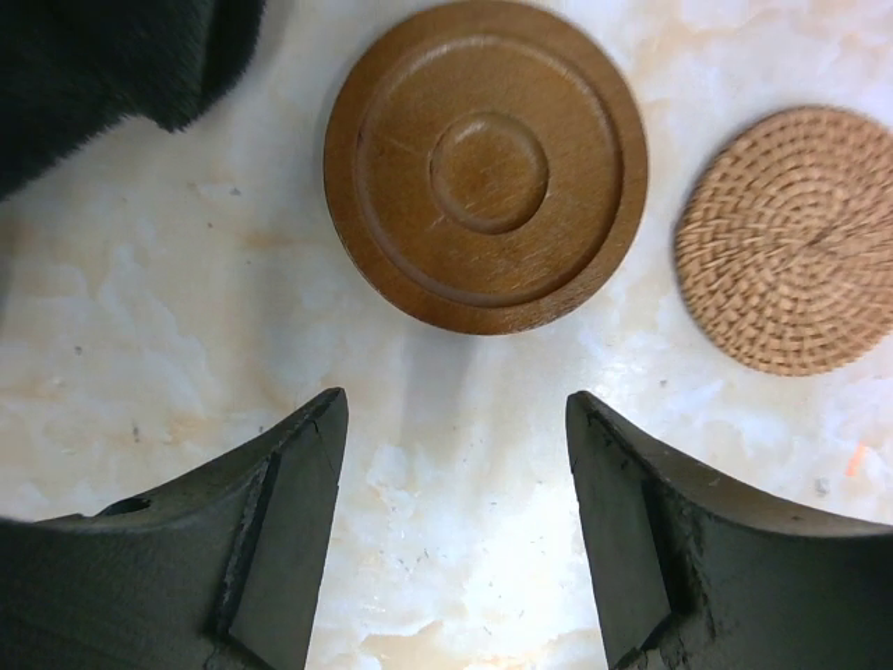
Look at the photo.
Query: How far is the woven tan coaster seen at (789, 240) laterally from where the fingertips are? Give it in mm.
Result: 122 millimeters to the right.
Query: how much left or right till im lined up with the black blanket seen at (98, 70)
Give it in mm.
Result: 85 millimeters to the left.
Query: Ignoring left-right and up-down, how far ahead of the fingers along the approach axis is the woven tan coaster? Give it in mm.
Result: About 75 millimeters.
